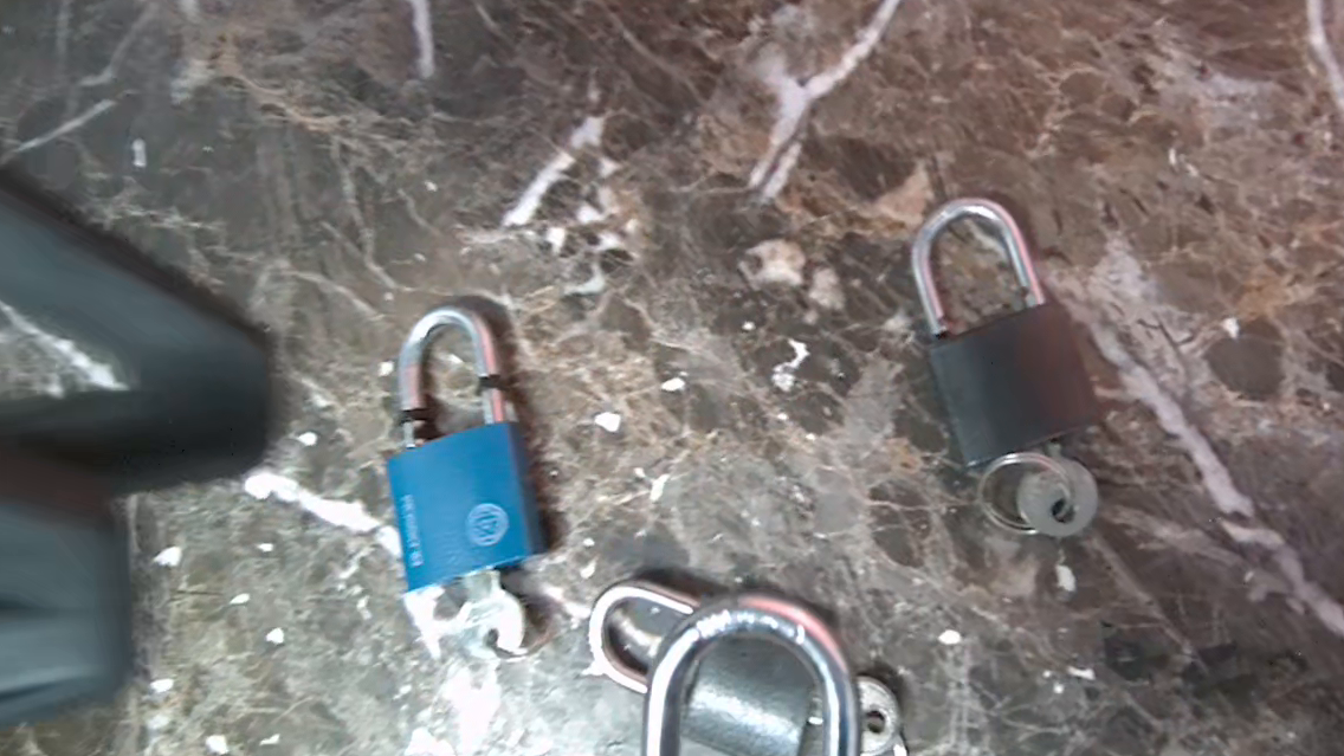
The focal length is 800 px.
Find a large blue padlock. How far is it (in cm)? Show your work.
Pixel: (465, 501)
Edges: (392, 455), (516, 430)
Span in pixels = √((516 − 392)² + (455 − 430)²) = 126 px
Physical span ≈ 3.4 cm
Distance from the camera = focal length × physical span / span in pixels = 800 × 3.4 / 126 = 21.6 cm
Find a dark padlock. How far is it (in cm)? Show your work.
Pixel: (1009, 367)
Edges: (928, 346), (1055, 303)
Span in pixels = √((1055 − 928)² + (346 − 303)²) = 134 px
Physical span ≈ 2.9 cm
Distance from the camera = focal length × physical span / span in pixels = 800 × 2.9 / 134 = 17.3 cm
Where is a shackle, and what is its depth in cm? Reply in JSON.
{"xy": [954, 210], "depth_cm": 19.1}
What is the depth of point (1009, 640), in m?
0.183
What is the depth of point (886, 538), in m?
0.193
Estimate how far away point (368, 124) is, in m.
0.244
